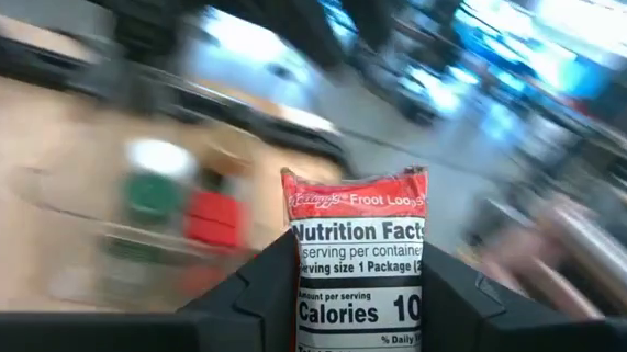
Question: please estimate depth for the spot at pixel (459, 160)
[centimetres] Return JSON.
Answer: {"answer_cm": 395.6}

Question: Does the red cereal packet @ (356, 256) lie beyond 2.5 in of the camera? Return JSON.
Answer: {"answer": true}

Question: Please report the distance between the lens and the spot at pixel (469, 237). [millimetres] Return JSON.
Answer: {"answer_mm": 2612}

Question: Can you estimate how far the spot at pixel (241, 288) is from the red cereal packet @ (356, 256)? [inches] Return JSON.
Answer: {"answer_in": 1.1}

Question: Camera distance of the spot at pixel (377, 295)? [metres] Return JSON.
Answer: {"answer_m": 0.082}

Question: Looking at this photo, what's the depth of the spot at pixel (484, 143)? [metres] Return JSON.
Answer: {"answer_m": 4.394}

